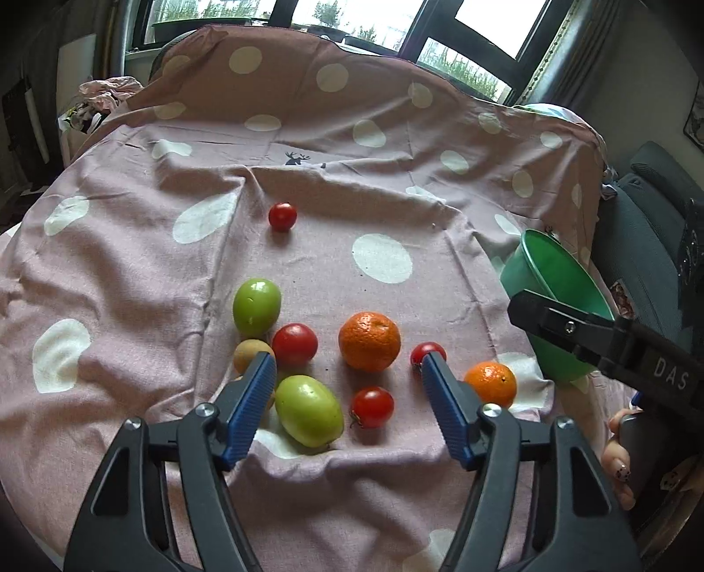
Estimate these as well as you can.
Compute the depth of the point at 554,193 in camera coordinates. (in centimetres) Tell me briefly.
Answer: From the lens, the point at 554,193 is about 49.9 centimetres away.
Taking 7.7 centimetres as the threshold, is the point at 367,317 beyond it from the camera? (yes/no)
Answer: Yes.
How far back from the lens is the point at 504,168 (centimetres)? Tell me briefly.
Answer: The depth of the point at 504,168 is 52.1 centimetres.
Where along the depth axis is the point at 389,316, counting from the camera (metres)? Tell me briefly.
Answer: The point at 389,316 has a depth from the camera of 0.228 metres.
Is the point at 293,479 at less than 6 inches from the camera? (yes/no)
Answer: Yes.
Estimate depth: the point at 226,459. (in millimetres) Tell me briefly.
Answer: The point at 226,459 is at a depth of 57 millimetres.
